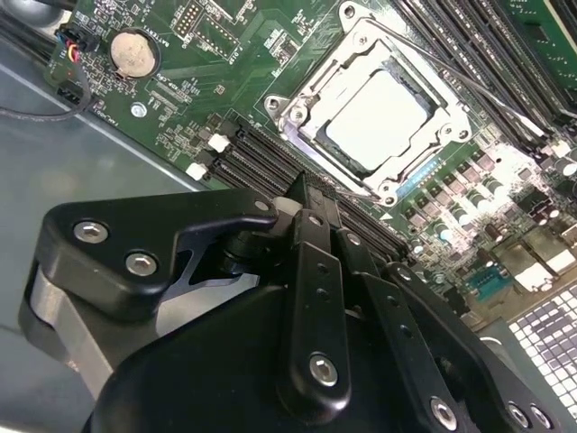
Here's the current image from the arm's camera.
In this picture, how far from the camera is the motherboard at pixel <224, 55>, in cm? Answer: About 17.5 cm
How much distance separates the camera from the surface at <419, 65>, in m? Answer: About 0.181 m
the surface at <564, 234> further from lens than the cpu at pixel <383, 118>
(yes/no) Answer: Yes
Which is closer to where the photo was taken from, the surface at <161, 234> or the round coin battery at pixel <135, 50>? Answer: The surface at <161, 234>
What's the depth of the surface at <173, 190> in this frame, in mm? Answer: About 204 mm
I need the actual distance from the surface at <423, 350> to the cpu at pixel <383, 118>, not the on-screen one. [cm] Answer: About 13.5 cm
